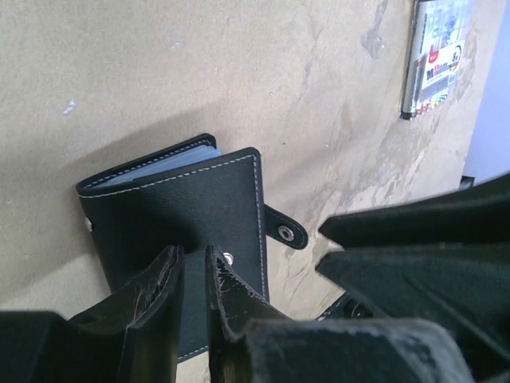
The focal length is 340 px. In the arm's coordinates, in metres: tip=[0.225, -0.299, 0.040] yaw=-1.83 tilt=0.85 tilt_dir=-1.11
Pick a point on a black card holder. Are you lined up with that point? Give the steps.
Black card holder: pixel (191, 207)
Where the gripper would land if lowered vertically: (153, 228)
Gap right in the picture ≈ 0.003 m
Gap up in the picture ≈ 0.018 m
Picture right, in the arm's axes = (cos(yaw), sin(yaw)) = (cos(-1.83), sin(-1.83)) = (-0.256, -0.967)
Picture up, in the arm's axes = (-sin(yaw), cos(yaw)) = (0.967, -0.256)
Move = gap right × picture right + gap up × picture up = 0.003 × (-0.256, -0.967) + 0.018 × (0.967, -0.256) = (0.017, -0.008) m
Goal = tip + move = (0.225, -0.299) + (0.017, -0.008) = (0.242, -0.307) m
Distance to move = √(0.017² + (-0.008)²) = 0.019 m
Lined up (within 0.02 m)? 0.019 < 0.02, so yes
